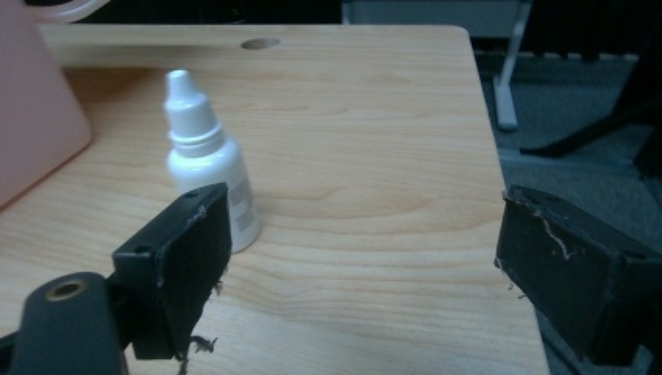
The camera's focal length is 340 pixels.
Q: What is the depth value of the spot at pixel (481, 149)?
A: Maybe 221 millimeters.
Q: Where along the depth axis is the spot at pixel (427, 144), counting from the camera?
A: Roughly 228 millimeters.
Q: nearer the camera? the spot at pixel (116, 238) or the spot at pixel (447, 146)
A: The spot at pixel (116, 238) is closer.
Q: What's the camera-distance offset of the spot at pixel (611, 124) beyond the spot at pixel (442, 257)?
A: About 830 millimeters further away.
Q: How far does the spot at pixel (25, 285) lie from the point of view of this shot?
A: The spot at pixel (25, 285) sits about 155 millimeters away.
